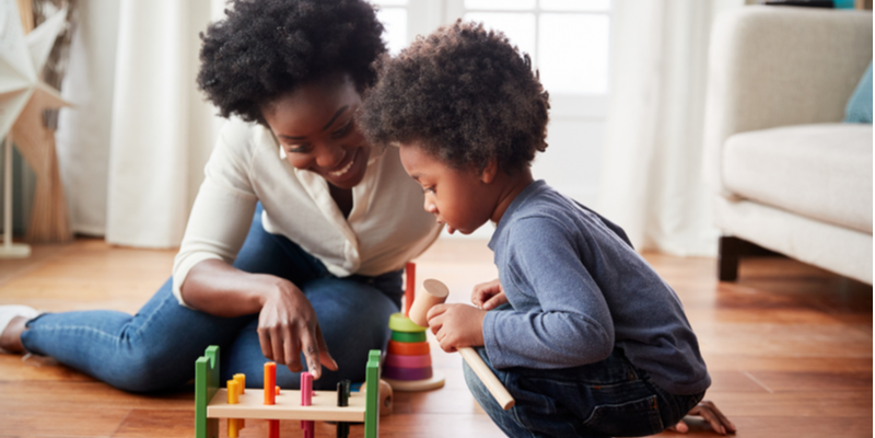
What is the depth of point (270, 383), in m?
0.92
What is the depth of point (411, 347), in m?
1.35
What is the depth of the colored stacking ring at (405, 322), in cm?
134.2
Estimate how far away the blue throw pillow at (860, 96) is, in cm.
196.2
